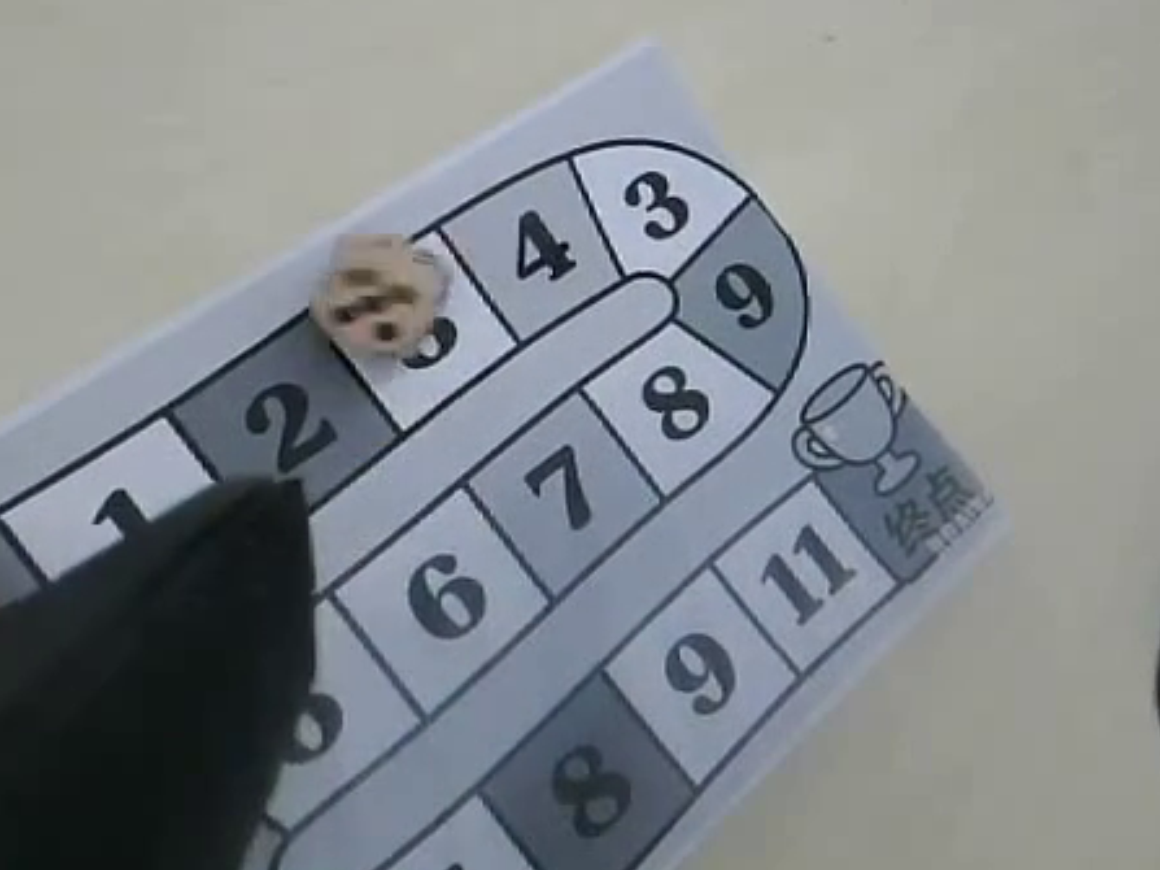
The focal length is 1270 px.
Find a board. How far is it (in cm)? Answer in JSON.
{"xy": [624, 525], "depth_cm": 38.9}
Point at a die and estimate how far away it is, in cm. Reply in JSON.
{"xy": [377, 305], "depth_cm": 37.5}
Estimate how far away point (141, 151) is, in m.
0.369
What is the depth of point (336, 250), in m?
0.381
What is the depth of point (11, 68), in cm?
36.3
